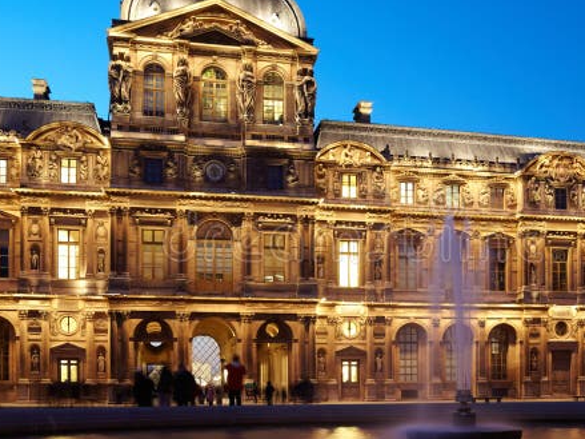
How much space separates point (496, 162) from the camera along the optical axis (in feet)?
173

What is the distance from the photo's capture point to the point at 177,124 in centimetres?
4731

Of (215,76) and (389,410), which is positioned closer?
(389,410)

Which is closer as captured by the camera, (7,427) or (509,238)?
(7,427)

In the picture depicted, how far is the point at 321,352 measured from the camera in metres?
48.4

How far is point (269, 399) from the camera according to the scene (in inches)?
1642

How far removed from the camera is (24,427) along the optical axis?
2568 cm

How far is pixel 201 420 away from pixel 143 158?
21509mm

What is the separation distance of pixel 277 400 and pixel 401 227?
11.6 m

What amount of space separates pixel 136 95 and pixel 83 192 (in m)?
5.47

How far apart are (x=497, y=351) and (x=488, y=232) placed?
6.71 m

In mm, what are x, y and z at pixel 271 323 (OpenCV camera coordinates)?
(-1066, 5282, 47944)

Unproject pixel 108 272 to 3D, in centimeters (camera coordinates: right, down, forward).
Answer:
(-891, 260, 4655)

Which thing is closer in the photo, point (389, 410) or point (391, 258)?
point (389, 410)

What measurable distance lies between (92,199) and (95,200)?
14 centimetres

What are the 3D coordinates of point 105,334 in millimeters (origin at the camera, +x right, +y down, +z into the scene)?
(-9066, 5596, 46671)

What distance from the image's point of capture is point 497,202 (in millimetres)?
52371

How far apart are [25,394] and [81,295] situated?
5366mm

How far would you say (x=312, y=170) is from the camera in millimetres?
48011

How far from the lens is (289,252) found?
4764 centimetres

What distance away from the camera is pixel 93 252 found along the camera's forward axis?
47.1m
